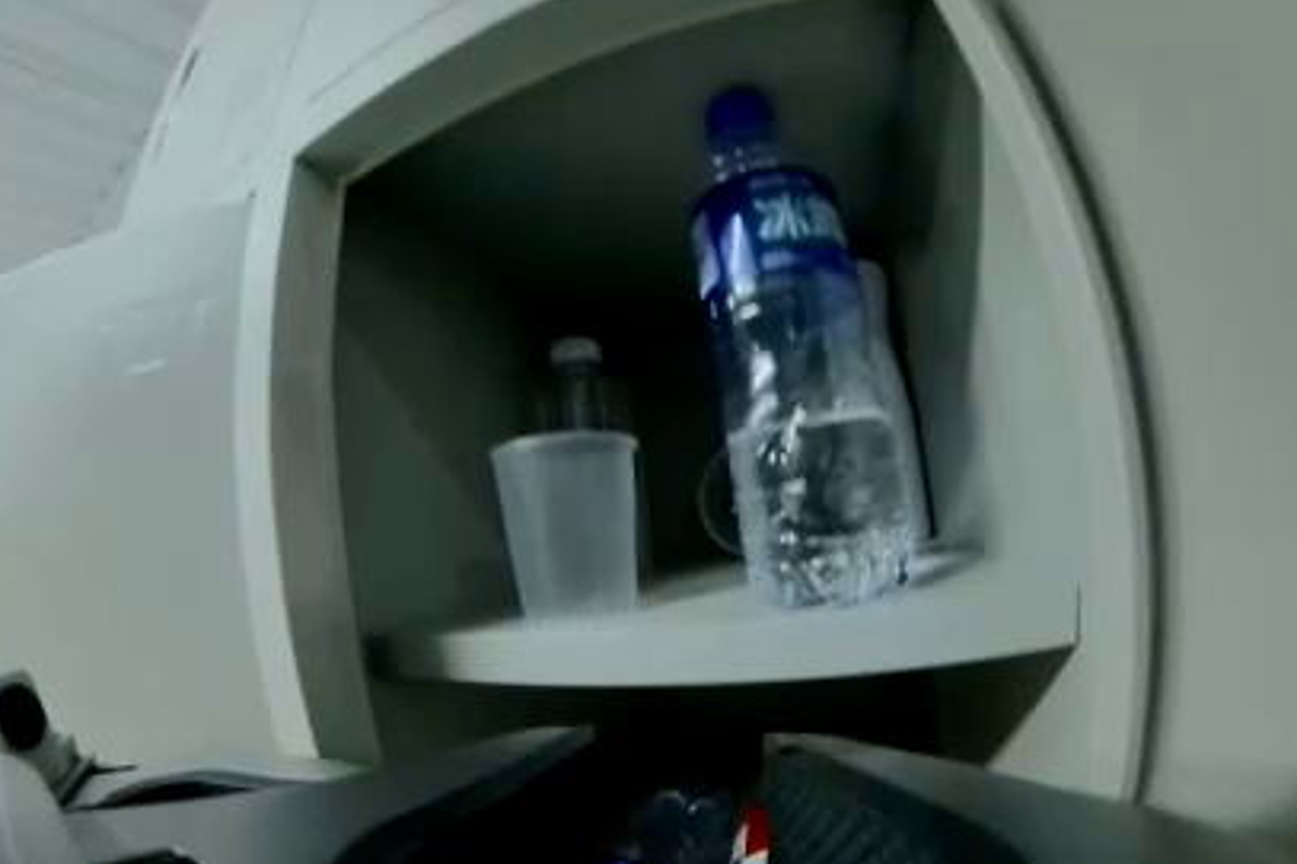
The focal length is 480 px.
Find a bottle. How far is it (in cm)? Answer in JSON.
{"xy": [817, 473], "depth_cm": 16.5}
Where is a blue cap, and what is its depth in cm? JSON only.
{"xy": [737, 116], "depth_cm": 18.8}
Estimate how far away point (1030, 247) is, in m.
0.123
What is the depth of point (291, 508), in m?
0.150
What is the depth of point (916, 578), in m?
0.185
